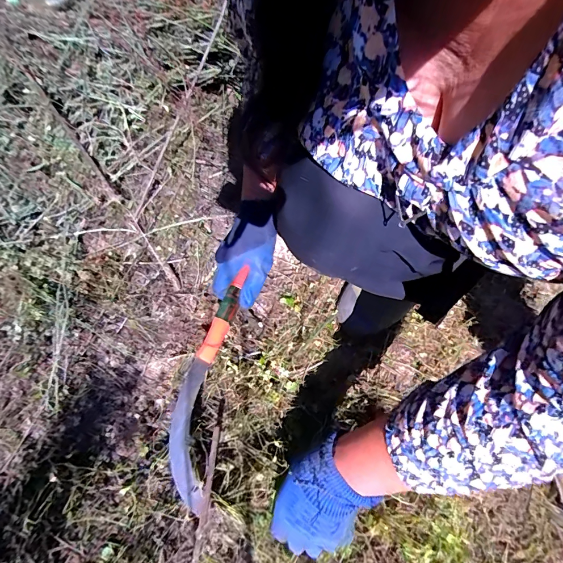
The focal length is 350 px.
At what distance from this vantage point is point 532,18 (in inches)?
5.94

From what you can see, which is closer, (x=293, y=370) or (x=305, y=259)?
(x=305, y=259)

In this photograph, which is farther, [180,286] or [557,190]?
[180,286]

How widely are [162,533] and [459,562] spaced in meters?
0.39

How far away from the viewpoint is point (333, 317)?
570 mm

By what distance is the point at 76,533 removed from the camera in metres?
0.37

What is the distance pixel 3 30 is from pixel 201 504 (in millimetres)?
818

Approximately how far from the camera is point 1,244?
1.747ft

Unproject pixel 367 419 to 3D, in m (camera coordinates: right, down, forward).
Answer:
(0.132, 0.211, 0.541)

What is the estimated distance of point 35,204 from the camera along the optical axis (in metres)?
0.56

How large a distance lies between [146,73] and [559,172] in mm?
685

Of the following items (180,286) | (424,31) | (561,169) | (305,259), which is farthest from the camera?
(180,286)

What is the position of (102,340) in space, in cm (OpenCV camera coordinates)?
(-25.8, 8.6, 50.8)

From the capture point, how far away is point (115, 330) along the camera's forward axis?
516 mm

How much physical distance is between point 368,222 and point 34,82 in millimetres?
627

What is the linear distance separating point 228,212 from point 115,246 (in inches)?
7.78

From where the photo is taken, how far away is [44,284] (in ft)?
1.69

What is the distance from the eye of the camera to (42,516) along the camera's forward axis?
1.228ft

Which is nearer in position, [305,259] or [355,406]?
[305,259]

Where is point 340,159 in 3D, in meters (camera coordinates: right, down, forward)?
(0.043, -0.087, 0.252)

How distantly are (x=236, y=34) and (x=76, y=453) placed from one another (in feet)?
1.61

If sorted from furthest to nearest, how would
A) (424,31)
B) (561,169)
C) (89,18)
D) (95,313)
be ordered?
1. (89,18)
2. (95,313)
3. (424,31)
4. (561,169)

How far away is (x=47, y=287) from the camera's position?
0.52m
